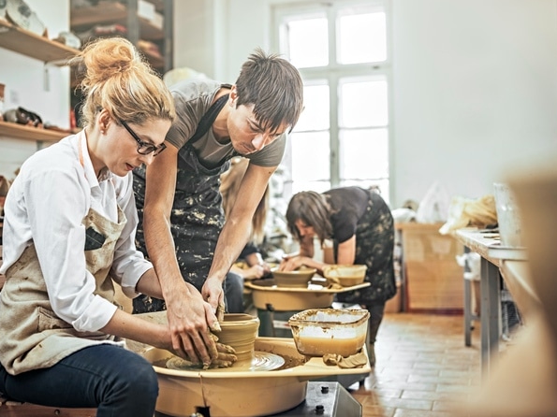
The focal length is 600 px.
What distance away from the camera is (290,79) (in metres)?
1.67

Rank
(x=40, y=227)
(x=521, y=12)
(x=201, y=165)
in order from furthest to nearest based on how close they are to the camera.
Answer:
1. (x=521, y=12)
2. (x=201, y=165)
3. (x=40, y=227)

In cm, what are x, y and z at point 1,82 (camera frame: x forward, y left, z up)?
(369, 171, 78)

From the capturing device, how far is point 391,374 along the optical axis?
10.5ft

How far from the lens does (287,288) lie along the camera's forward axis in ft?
8.86

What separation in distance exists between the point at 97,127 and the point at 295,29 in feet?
17.0

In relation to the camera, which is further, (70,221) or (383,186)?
(383,186)

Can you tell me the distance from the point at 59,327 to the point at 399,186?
15.3ft

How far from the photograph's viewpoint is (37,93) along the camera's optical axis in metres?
4.03

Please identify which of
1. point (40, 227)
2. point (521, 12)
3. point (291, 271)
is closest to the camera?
point (40, 227)

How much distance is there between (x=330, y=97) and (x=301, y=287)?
3.57 metres

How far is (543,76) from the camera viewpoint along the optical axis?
17.5ft

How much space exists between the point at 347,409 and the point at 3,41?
3186 millimetres

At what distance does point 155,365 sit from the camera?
57.3 inches

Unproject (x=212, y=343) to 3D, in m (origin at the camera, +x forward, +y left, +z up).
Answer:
(1.36, 0.15, -0.31)

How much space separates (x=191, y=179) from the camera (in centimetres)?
206

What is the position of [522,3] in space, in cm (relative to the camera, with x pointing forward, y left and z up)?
(537, -215, 181)

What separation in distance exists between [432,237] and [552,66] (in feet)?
6.10

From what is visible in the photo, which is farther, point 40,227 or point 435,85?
point 435,85

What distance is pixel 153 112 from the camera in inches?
54.3

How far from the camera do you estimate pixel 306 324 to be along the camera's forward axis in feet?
4.59

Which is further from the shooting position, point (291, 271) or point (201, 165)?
point (291, 271)

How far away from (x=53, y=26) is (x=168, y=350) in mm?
3487
